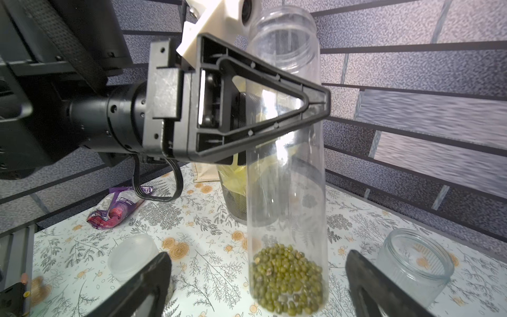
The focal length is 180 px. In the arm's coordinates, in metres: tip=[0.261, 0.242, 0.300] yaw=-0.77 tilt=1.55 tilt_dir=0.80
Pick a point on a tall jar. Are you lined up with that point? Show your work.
Tall jar: pixel (300, 263)
Where the gripper would land if it went straight down: (258, 289)
Offset right in the image ≈ 0.025 m
Offset up in the image ≈ 0.007 m
Image right, in the arm's axes = (cos(yaw), sin(yaw)) = (cos(-0.77), sin(-0.77)) = (0.718, -0.696)
Image up, in the arm's axes = (-sin(yaw), cos(yaw)) = (0.696, 0.718)
Move = offset right · image right + offset up · image up = 0.025 · (0.718, -0.696) + 0.007 · (0.696, 0.718) = (0.023, -0.012) m
New position = tip + move = (0.261, 0.242) + (0.023, -0.012) = (0.284, 0.230) m
Length of the move = √(0.023² + (-0.012)²) = 0.026 m
Lined up (within 0.02 m)? 0.026 ≥ 0.02, so no
